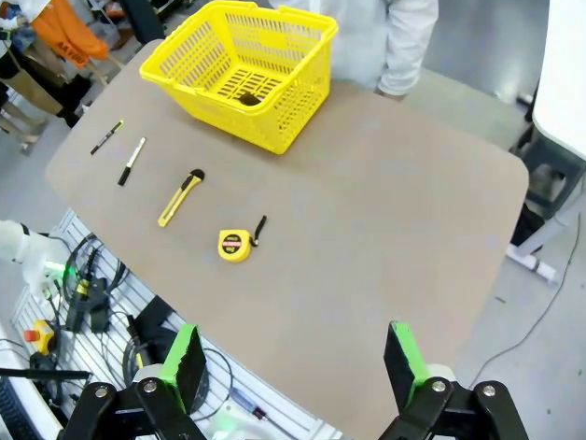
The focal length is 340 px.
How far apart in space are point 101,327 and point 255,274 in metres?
0.51

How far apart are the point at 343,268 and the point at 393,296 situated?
96 mm

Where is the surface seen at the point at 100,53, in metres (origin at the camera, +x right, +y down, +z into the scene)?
(-1.506, -1.313, 2.133)

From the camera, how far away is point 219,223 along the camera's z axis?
650 mm

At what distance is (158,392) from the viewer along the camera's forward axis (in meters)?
0.10

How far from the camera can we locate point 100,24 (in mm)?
2752

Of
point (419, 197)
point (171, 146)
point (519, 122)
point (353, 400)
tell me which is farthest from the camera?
point (519, 122)

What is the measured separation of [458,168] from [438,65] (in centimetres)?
161.1

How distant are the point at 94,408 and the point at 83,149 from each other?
983 millimetres

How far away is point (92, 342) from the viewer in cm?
77.2

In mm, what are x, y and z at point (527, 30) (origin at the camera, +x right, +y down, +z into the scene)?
(1767, -1441, 1820)

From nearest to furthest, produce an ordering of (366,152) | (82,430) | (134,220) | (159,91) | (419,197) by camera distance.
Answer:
(82,430) → (419,197) → (366,152) → (134,220) → (159,91)

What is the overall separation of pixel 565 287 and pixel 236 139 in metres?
1.58

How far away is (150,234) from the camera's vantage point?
67.8 cm

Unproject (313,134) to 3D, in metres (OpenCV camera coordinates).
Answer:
(0.043, -0.174, 0.681)

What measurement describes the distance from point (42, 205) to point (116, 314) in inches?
80.39

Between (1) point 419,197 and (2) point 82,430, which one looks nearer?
(2) point 82,430

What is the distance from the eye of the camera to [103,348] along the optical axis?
2.488 feet

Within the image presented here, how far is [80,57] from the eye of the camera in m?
2.09

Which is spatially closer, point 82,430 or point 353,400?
point 82,430

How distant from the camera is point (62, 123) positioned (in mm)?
2484

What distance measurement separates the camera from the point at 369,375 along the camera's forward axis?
49.1 cm

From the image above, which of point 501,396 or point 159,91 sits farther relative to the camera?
point 159,91
